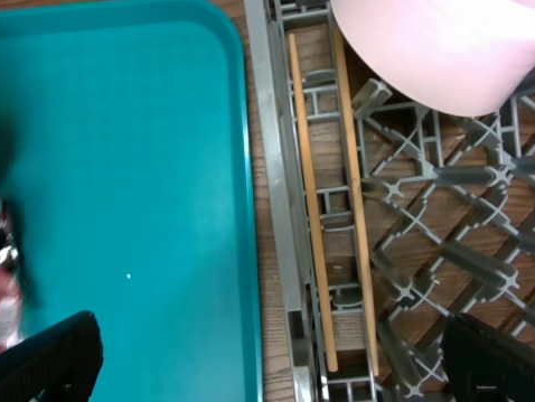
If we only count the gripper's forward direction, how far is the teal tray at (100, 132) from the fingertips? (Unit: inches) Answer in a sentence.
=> The forward distance from the fingertips along the approach axis to the teal tray is 8.3 in.
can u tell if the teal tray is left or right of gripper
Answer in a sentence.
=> For alignment with the teal tray, the direction of travel is left.
